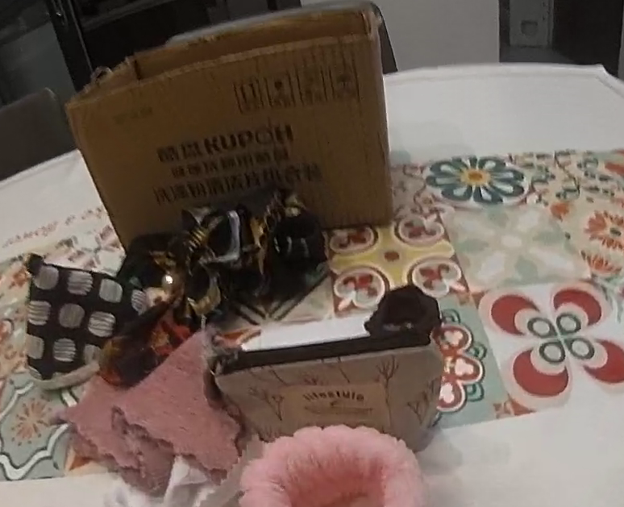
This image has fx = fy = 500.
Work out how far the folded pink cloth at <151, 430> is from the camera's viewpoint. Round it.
The folded pink cloth at <151, 430> sits about 24 cm away.
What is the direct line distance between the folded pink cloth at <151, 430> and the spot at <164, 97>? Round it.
My estimate is 22 cm.
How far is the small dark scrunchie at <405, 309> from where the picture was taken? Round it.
30 cm, roughly.
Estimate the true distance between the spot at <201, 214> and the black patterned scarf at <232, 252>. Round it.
Best guess: 6 cm.
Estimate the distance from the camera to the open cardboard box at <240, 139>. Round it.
Approximately 35 cm.
